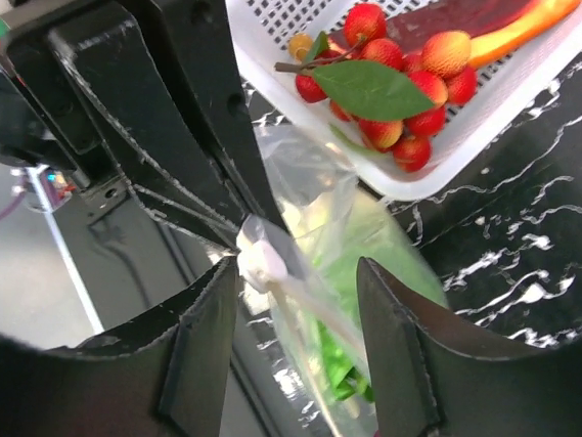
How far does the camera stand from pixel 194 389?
0.285 ft

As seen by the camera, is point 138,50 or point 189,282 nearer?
point 138,50

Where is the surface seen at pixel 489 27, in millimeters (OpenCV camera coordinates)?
(186, -179, 364)

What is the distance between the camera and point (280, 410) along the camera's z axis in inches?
16.16

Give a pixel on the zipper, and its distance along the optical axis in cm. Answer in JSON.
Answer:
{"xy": [263, 264], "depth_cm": 15.0}

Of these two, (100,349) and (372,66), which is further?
(372,66)

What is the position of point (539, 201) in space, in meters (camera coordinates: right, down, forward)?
(0.233, -0.016, 0.366)

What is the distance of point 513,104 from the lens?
0.285 metres

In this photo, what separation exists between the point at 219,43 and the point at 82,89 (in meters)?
0.043

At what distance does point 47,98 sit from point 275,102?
235 millimetres

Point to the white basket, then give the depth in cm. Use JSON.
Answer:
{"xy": [436, 171], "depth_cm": 29.5}

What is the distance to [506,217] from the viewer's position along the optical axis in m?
0.372

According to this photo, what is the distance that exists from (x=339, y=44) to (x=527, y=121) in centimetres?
19.9

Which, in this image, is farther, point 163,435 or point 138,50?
point 138,50

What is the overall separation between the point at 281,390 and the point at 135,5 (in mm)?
383

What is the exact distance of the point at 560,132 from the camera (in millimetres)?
368

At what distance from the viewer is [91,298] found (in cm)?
48.7

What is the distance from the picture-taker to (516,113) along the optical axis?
11.20 inches

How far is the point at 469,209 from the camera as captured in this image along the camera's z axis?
15.05 inches
